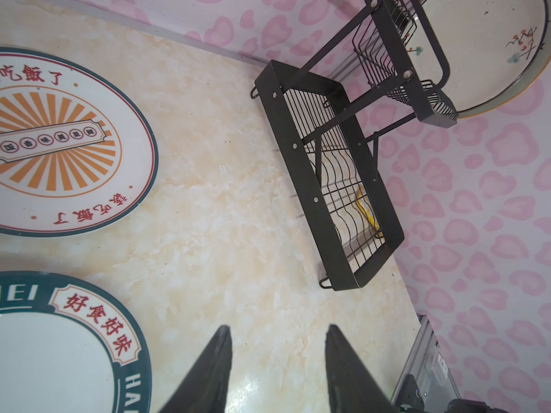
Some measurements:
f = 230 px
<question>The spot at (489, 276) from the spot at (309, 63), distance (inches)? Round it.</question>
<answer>Approx. 25 in.</answer>
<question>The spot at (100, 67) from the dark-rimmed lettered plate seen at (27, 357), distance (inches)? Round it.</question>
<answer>Approx. 12 in.</answer>
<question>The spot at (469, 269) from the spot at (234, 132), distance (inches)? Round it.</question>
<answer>Approx. 26 in.</answer>
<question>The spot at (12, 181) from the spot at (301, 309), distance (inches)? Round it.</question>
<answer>Approx. 15 in.</answer>
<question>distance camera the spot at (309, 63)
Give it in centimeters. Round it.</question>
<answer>Approx. 36 cm.</answer>
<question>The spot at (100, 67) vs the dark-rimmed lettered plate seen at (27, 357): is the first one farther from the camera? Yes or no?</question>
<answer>Yes.</answer>
